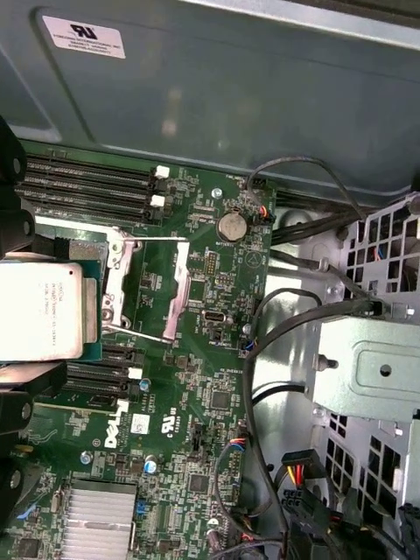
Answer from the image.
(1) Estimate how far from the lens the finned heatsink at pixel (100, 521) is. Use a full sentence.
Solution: The range from the camera to the finned heatsink at pixel (100, 521) is 0.222 m.
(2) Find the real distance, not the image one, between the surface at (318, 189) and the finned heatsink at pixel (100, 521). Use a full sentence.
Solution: In the real scene, the surface at (318, 189) and the finned heatsink at pixel (100, 521) are separated by 0.278 m, point to point.
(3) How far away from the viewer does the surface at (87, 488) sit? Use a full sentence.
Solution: The depth of the surface at (87, 488) is 0.222 m.
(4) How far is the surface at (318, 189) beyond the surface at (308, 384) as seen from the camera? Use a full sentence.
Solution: The depth of the surface at (318, 189) exceeds that of the surface at (308, 384) by 0.089 m.
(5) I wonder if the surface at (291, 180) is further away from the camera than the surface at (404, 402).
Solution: Yes
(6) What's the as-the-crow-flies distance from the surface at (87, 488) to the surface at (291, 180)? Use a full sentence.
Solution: Measured point to point, the surface at (87, 488) and the surface at (291, 180) are 0.253 m apart.
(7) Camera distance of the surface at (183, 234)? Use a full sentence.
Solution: From the lens, the surface at (183, 234) is about 0.249 m away.
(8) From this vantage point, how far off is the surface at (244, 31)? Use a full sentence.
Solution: The estimated depth of the surface at (244, 31) from the camera is 0.124 m.
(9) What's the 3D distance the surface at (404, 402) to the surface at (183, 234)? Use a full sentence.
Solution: The Euclidean distance from the surface at (404, 402) to the surface at (183, 234) measures 0.168 m.
